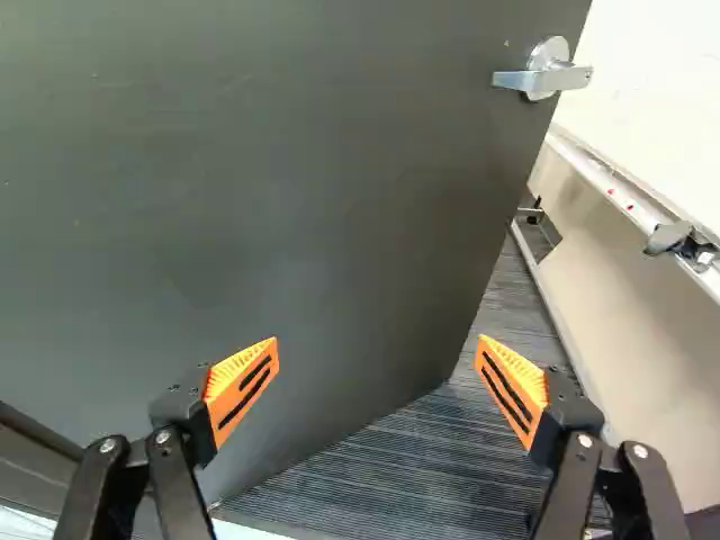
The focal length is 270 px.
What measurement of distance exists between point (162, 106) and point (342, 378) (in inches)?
23.18

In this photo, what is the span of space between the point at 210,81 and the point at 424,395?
3.479ft

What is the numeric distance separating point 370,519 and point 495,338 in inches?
33.23

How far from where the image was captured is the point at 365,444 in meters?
0.90

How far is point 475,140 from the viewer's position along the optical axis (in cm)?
40.8

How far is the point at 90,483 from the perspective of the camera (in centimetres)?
8.6

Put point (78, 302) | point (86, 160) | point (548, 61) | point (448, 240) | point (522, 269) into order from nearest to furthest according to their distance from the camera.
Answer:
point (86, 160) → point (78, 302) → point (548, 61) → point (448, 240) → point (522, 269)

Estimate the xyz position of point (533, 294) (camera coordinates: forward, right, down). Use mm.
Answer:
(1415, 869, 68)

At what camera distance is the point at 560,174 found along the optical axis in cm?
158.3

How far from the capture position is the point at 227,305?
1.250ft

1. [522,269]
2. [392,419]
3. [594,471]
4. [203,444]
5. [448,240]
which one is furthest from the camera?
[522,269]

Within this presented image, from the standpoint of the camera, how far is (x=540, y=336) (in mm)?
1223

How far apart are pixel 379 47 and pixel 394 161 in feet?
0.40

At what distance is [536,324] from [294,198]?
133.1 cm

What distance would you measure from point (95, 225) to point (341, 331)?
1.265 feet

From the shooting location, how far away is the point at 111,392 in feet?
1.24

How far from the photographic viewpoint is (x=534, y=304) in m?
1.36

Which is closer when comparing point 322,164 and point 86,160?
point 86,160

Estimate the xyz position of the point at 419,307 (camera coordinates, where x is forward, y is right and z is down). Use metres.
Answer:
(0.627, 0.116, 0.061)

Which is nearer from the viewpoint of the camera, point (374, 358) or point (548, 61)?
point (548, 61)

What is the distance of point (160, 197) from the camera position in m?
0.27

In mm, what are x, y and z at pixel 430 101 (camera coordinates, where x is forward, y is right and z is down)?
(338, 77, -226)

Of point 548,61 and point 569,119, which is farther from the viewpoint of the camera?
point 569,119
